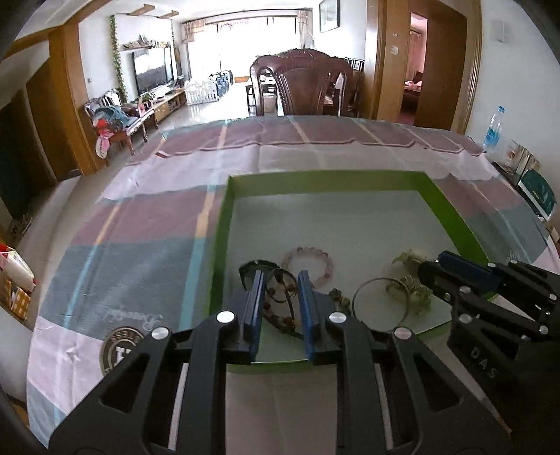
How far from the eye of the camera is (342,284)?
220 mm

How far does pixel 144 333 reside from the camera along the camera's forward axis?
0.18 m

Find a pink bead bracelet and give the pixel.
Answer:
[310, 260]

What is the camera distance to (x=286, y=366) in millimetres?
120

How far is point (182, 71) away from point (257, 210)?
5827 mm

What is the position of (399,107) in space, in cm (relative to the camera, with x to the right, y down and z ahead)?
(124.1, -119.4, 177.3)

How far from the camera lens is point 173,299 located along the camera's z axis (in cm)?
21.1

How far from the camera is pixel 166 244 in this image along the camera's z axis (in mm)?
269

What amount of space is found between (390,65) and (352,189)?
2142mm

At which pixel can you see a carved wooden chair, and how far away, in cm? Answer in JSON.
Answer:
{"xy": [303, 87], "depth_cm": 80.3}

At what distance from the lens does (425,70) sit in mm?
1999

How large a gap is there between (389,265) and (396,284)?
0.04 meters

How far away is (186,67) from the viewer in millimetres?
3955

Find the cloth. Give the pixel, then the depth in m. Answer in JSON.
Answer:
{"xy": [119, 350], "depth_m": 0.158}

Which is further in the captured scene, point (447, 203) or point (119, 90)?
point (119, 90)

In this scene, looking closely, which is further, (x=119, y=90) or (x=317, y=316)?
(x=119, y=90)

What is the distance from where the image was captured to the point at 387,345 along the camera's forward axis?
2.48 inches

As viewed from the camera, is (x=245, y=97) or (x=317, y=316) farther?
(x=245, y=97)

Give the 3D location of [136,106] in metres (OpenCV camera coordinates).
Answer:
(-2.154, -1.729, 2.330)

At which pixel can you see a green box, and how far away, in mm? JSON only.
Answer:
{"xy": [219, 224], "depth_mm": 195}

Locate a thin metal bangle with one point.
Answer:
(380, 304)

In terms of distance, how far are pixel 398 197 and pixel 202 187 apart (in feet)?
1.05
